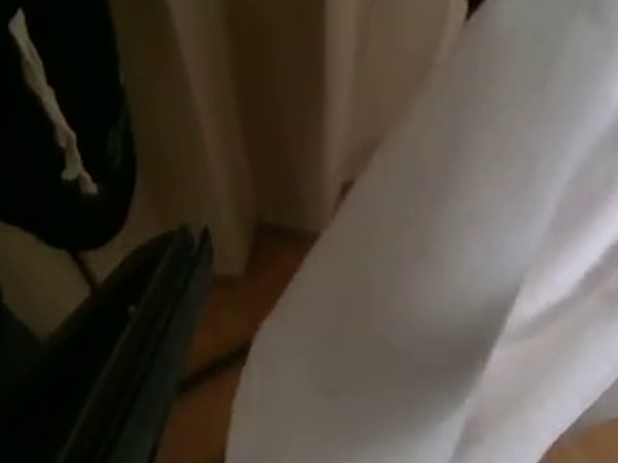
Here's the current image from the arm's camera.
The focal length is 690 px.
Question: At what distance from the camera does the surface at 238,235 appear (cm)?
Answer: 120 centimeters

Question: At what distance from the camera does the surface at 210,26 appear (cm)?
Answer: 85 centimeters

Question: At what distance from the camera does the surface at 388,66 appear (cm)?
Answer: 111 centimeters

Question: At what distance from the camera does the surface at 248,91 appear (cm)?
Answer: 101 centimeters

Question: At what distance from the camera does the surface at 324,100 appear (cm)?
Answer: 102 centimeters

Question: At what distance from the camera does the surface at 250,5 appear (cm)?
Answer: 87 centimeters

